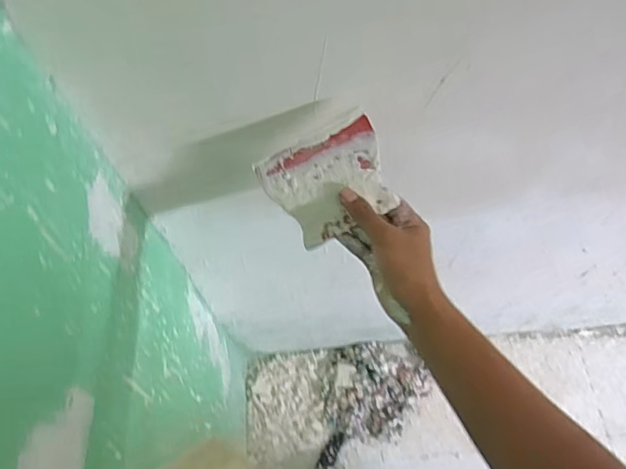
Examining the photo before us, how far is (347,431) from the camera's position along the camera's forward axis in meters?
1.34

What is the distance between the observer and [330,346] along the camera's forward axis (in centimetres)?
143.6

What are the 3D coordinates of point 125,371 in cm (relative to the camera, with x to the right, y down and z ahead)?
(-21.3, 15.6, 57.9)

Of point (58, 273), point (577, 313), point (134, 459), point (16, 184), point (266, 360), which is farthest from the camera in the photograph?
point (266, 360)

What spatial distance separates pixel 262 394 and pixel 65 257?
1.03 metres

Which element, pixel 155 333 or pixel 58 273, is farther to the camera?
pixel 155 333

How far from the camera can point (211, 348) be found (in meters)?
1.03

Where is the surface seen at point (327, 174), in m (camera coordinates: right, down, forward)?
(0.015, -0.059, 0.495)

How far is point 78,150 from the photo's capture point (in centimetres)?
49.6

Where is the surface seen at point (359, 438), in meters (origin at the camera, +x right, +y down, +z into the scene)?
(0.125, 0.541, 1.335)

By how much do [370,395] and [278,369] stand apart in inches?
10.49

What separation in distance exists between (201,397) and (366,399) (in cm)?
56.7

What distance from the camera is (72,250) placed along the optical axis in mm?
469

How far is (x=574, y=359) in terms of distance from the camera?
1416 millimetres

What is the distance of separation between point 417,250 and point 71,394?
331mm

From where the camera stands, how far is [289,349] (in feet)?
4.73

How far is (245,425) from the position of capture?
53.30 inches

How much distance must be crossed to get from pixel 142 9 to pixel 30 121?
0.21m

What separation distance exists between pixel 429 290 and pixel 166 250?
0.46 metres

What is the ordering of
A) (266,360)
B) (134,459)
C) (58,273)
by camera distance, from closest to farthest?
1. (58,273)
2. (134,459)
3. (266,360)

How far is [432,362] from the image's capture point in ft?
1.37

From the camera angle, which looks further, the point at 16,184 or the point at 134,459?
the point at 134,459

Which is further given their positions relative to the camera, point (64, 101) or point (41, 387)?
point (64, 101)
